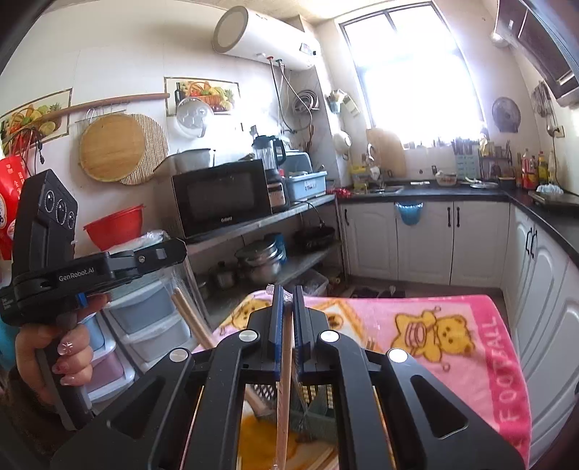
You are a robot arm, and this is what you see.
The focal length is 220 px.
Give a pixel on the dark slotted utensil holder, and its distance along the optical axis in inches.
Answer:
(x=318, y=401), 10.1 inches
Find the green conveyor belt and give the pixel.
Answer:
I can't spot any green conveyor belt.
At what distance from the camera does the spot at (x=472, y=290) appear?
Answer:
43.0 inches
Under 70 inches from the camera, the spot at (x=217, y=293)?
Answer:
yes
